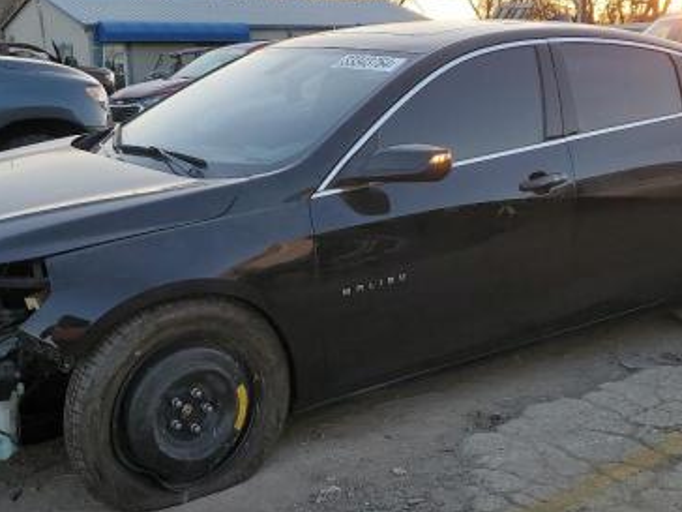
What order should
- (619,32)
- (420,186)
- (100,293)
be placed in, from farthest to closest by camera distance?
(619,32), (420,186), (100,293)

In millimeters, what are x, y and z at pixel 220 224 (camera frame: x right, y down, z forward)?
(-421, -110, 3394)

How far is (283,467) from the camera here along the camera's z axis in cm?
369

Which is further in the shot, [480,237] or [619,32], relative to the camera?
[619,32]

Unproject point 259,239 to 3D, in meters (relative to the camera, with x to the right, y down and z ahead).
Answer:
(-0.29, -0.06, 3.44)

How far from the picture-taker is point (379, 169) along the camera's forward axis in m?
3.63

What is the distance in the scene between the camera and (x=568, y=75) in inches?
175

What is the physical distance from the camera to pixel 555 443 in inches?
153

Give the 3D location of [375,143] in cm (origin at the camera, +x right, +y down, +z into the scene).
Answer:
(13, -43, 377)

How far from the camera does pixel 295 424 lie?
4115 millimetres

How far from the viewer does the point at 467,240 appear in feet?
13.0

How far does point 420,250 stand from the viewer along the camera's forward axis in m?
3.81

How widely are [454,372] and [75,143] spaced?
6.98 feet

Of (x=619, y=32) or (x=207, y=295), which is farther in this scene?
(x=619, y=32)

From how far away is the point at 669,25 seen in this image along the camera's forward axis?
14.4m

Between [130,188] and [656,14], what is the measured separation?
4875 centimetres

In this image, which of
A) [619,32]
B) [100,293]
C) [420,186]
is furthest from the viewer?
[619,32]

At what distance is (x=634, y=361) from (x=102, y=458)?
280 centimetres

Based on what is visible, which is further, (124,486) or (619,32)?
(619,32)

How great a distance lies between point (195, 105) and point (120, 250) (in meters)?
1.49

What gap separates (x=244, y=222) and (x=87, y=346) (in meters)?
0.70

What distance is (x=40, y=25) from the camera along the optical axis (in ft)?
145

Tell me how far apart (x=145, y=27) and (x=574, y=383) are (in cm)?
3485
